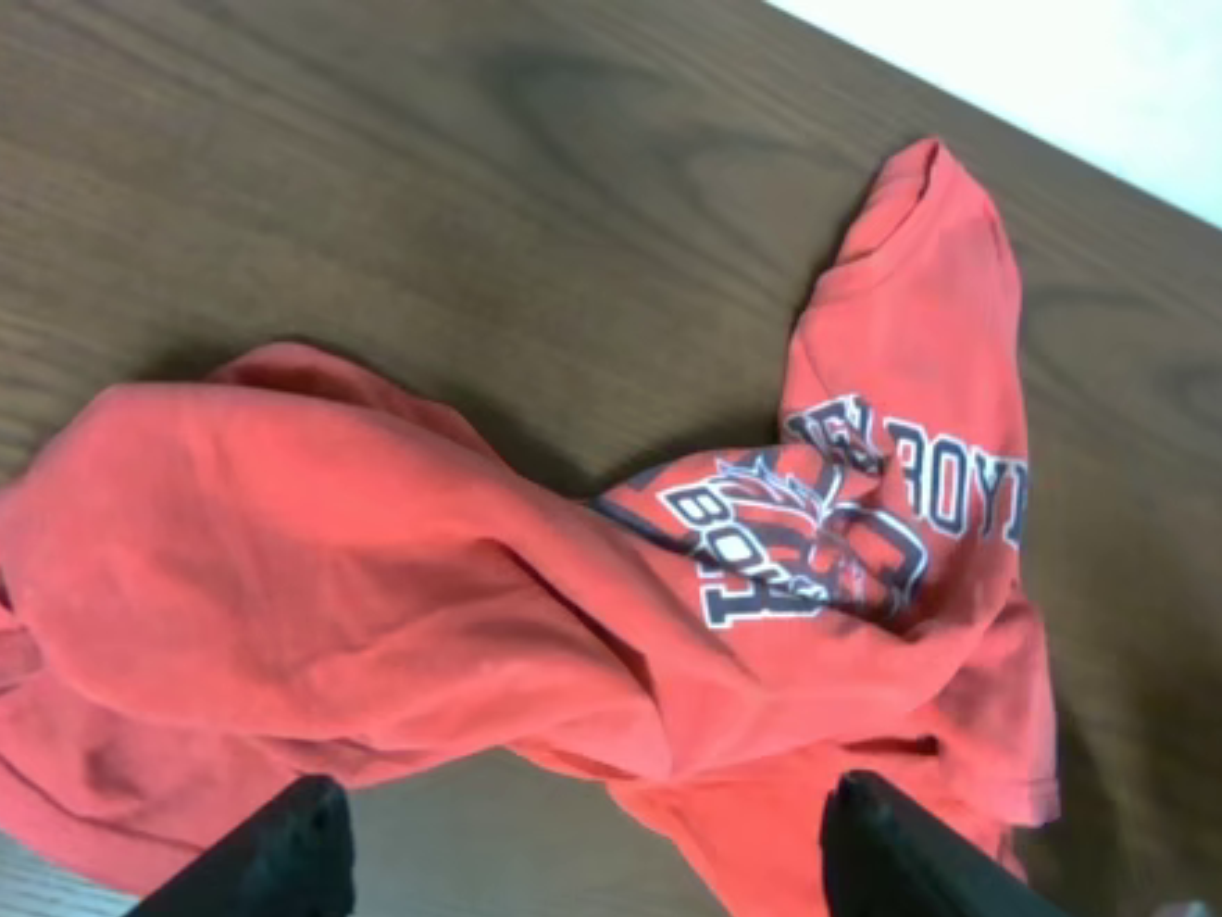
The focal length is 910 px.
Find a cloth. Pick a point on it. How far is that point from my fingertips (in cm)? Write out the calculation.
Where the fingertips would meet: pixel (581, 820), depth ≈ 9.5 cm
Cloth: pixel (270, 593), depth ≈ 31.2 cm
Forward = object depth - fingertip depth = 31.2 - 9.5 = 21.7 cm
Right of the fingertips ≈ -11.0 cm
Down from the fingertips ≈ -0.2 cm
Distance = √(forward² + right² + down²) = √(21.7² + (-11.0)² + (-0.2)²) = 24.3 cm
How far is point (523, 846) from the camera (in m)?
0.370
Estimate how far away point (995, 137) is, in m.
0.484
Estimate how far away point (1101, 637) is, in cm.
46.2
